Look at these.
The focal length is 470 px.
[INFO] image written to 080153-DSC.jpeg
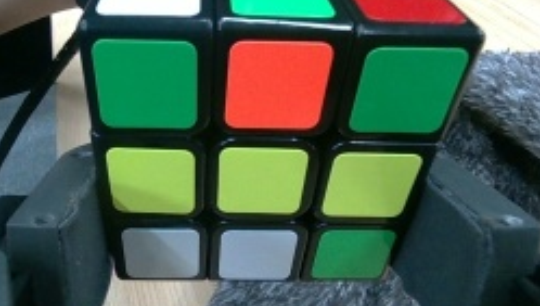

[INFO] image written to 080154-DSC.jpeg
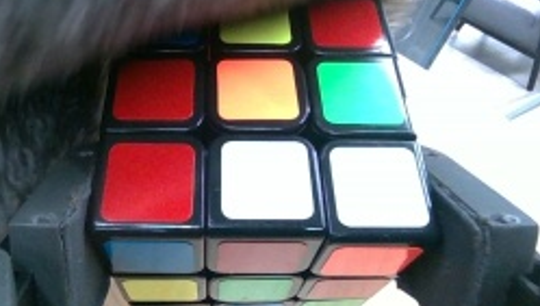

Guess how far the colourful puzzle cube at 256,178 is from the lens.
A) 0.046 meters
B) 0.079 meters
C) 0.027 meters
B) 0.079 meters
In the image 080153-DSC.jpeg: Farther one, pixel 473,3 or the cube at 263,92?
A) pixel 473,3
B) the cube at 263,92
A) pixel 473,3
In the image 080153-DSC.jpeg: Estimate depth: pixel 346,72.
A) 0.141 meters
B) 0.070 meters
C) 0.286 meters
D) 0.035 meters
B) 0.070 meters
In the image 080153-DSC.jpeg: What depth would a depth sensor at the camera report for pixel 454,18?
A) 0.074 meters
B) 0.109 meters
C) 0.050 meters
A) 0.074 meters
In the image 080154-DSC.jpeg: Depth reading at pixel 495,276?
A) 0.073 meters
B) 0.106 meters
A) 0.073 meters
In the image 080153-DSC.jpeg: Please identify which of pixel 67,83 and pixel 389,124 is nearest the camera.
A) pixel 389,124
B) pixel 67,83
A) pixel 389,124
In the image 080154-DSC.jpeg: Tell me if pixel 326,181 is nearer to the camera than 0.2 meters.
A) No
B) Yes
B) Yes
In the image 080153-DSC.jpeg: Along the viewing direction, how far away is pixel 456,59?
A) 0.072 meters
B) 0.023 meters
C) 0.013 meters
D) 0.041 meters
A) 0.072 meters
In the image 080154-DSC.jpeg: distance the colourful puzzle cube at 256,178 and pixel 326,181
0.012 meters
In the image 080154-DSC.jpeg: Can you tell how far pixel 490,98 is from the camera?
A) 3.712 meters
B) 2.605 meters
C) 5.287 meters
B) 2.605 meters
